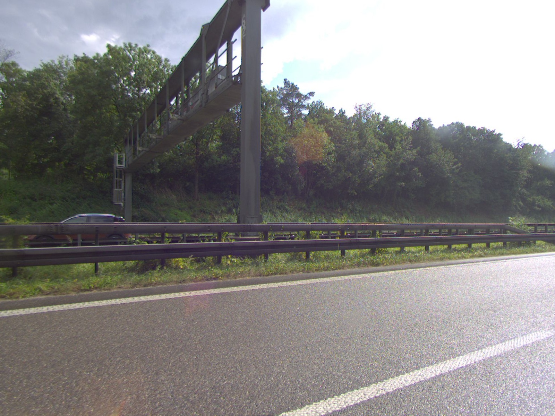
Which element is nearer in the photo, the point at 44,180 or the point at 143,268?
the point at 143,268

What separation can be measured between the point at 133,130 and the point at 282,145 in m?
21.5

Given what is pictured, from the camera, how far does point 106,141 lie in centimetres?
2853

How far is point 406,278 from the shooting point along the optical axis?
7516mm

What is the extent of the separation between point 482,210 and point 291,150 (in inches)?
1659

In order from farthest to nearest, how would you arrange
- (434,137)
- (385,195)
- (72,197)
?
(434,137) > (385,195) > (72,197)

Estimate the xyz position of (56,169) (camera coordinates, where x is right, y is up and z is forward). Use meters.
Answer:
(-20.76, 3.44, 31.54)

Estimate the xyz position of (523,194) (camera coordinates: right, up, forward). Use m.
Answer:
(51.24, 2.76, 72.67)

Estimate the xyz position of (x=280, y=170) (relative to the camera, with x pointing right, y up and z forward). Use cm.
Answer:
(32, 508, 4873)

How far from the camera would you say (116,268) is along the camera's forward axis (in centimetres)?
698

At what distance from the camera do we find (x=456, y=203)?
199 ft

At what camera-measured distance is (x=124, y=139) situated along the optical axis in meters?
28.8

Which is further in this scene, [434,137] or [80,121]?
[434,137]

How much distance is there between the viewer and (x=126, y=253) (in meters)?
6.69

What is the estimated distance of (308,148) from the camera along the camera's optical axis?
44.4 m

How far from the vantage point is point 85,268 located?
7188 millimetres

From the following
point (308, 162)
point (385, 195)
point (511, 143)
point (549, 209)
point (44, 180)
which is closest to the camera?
point (44, 180)

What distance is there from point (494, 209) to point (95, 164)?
6760 cm

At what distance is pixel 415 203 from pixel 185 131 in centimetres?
4877

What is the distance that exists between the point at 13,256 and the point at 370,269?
7.31m

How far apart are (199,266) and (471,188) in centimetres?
6499

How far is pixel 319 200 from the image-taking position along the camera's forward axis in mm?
46186

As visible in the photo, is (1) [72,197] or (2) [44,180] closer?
(1) [72,197]
